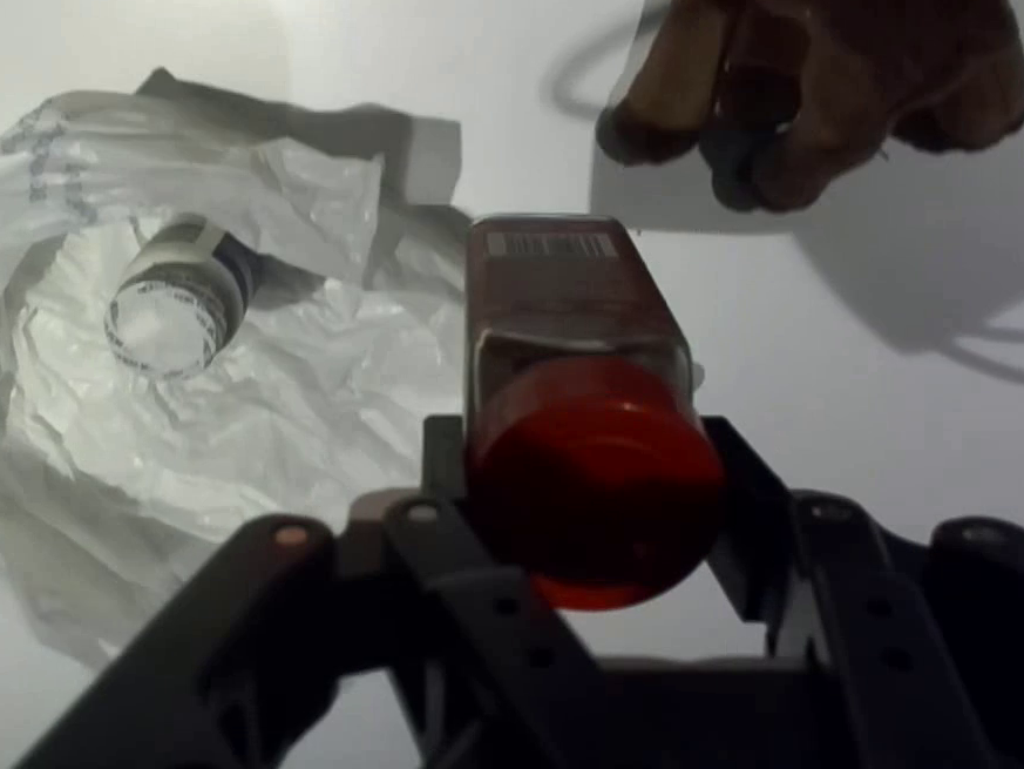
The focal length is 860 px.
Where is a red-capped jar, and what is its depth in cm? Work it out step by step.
Pixel: (597, 477)
Edge pixels: (466, 412), (694, 412)
Apparent size = 694 − 466 = 228 px
Real size ≈ 4.1 cm
Distance = focal length × real size ÷ apparent size = 860 × 4.1 ÷ 228 = 15.5 cm
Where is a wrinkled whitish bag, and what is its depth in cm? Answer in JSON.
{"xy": [60, 473], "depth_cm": 43.5}
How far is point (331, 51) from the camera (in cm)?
33.3
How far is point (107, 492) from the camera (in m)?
0.44
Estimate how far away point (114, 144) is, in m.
0.28
